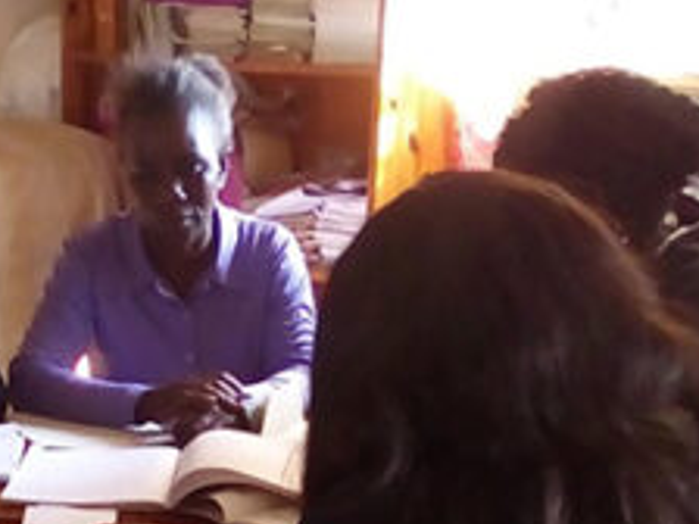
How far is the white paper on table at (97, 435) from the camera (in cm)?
236.8
